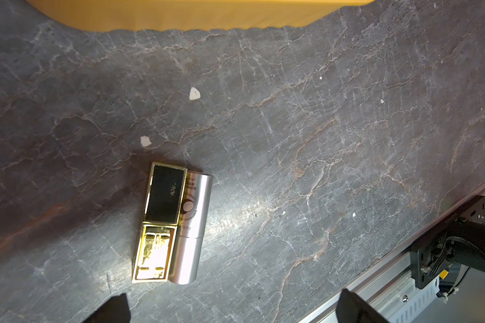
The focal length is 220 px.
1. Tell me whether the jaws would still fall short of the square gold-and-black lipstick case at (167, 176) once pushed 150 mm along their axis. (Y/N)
N.
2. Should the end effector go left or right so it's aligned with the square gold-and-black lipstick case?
left
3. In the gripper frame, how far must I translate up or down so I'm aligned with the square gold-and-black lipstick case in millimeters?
up by 26
